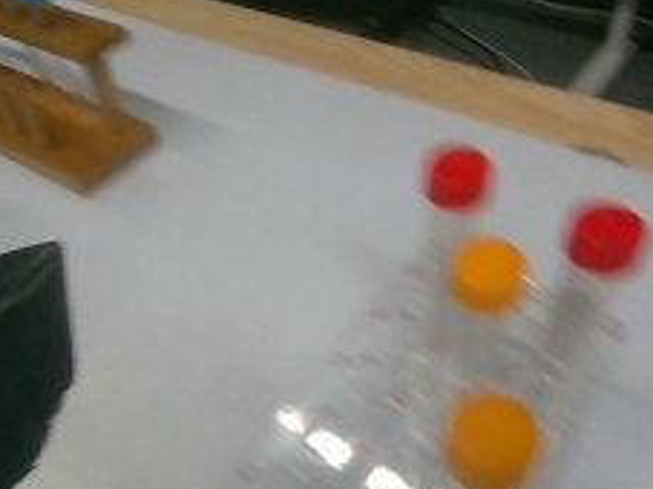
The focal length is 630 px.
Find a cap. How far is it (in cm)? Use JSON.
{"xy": [493, 435], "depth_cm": 13.5}
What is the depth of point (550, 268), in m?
0.328
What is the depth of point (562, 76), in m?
1.574
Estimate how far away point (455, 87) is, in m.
0.492
